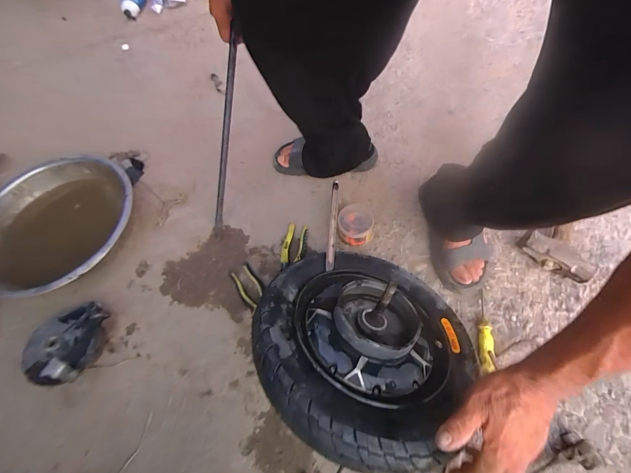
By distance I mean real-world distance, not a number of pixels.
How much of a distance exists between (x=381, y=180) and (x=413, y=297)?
0.361m

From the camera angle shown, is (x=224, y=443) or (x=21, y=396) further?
(x=21, y=396)

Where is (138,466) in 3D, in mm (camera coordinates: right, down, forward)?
(-334, 435, 550)

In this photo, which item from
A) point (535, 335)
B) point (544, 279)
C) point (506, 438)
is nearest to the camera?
point (506, 438)

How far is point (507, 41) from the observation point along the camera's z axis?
1.072 m

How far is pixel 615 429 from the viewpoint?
540 millimetres

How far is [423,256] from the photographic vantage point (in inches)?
27.74

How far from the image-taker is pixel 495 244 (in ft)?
2.329

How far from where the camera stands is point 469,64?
1040mm

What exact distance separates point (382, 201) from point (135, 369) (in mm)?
695

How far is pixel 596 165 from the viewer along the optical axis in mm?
353

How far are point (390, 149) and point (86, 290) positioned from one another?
879 mm

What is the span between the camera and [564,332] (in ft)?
0.977

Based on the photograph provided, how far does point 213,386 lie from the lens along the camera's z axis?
0.604 metres

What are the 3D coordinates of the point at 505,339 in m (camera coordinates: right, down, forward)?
(0.403, 0.217, 0.615)

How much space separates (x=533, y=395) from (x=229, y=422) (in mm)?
522

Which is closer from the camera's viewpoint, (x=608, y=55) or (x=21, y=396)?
(x=608, y=55)

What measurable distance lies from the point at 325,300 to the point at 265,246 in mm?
267

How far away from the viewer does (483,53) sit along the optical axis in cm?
106.9

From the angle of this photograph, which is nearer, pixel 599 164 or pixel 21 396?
pixel 599 164

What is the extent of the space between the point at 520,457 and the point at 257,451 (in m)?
0.439

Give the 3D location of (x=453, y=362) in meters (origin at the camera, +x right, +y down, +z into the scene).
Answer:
(0.228, 0.209, 0.480)

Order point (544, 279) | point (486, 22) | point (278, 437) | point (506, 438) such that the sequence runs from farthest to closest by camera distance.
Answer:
point (486, 22) > point (544, 279) > point (278, 437) > point (506, 438)
